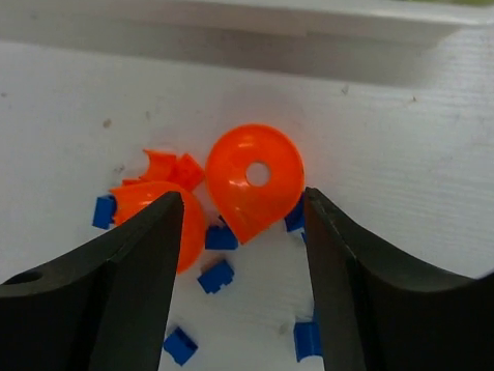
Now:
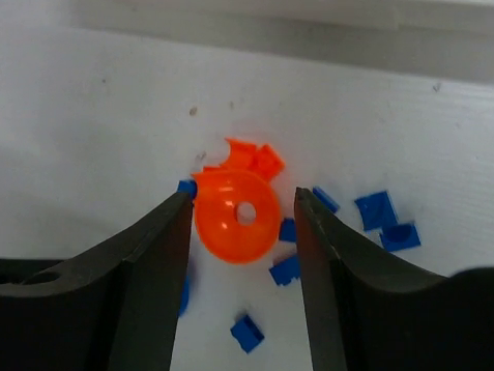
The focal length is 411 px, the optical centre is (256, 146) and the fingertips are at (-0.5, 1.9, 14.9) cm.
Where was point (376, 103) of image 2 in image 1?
[291, 107]
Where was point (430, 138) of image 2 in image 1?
[342, 138]
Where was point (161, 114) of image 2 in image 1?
[71, 128]
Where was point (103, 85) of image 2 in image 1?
[3, 100]
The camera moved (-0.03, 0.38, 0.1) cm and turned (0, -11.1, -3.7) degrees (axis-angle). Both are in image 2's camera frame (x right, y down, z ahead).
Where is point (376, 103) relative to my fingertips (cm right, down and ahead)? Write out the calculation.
In image 1: (291, 107)
Lens distortion: small
Corrected for the turn = (291, 107) rotated by (0, 11.1, 3.7) degrees = (376, 111)
Shift in y = 111 - 103 = 8 px, too small to triangulate
Estimated depth ≈ 19.8 cm
Right of the camera = (x - centre x) × depth / focal length = (376 - 256) × 19.8 / 411 = 5.8 cm
Down from the camera = (y - centre y) × depth / focal length = (103 - 146) × 19.8 / 411 = -2.1 cm
From the fingertips = (right, down, depth) - fingertips = (5.8, -2.1, 19.8) - (-0.5, 1.9, 14.9) = (6.3, -4.0, 4.9) cm
Would the fingertips close on that exact spot? no
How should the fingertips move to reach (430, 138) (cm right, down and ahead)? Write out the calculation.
In image 1: (342, 138)
Lens distortion: small
Corrected for the turn = (342, 138) rotated by (0, 11.1, 3.7) degrees = (430, 146)
Shift in y = 146 - 138 = 8 px, too small to triangulate
Estimated depth ≈ 18.8 cm
Right of the camera = (x - centre x) × depth / focal length = (430 - 256) × 18.8 / 411 = 8.0 cm
Down from the camera = (y - centre y) × depth / focal length = (138 - 146) × 18.8 / 411 = -0.4 cm
From the fingertips = (right, down, depth) - fingertips = (8.0, -0.4, 18.8) - (-0.5, 1.9, 14.9) = (8.5, -2.3, 3.9) cm
Would the fingertips close on that exact spot? no
